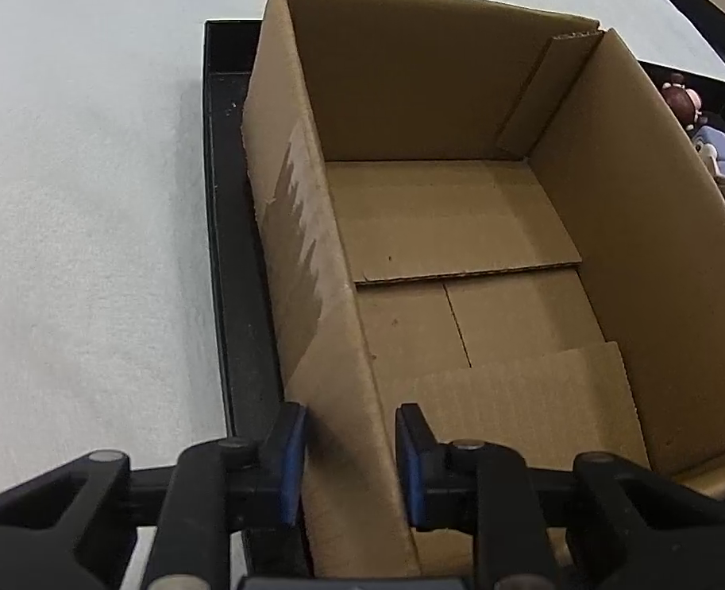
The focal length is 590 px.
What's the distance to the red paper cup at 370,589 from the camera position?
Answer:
I can't see the red paper cup here.
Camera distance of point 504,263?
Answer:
The camera is 10 in from point 504,263.
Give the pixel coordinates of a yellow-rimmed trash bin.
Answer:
This photo doesn't show any yellow-rimmed trash bin.
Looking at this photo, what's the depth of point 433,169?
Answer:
That's 11 in.
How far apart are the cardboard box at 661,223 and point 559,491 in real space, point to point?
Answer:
About 6 in apart.
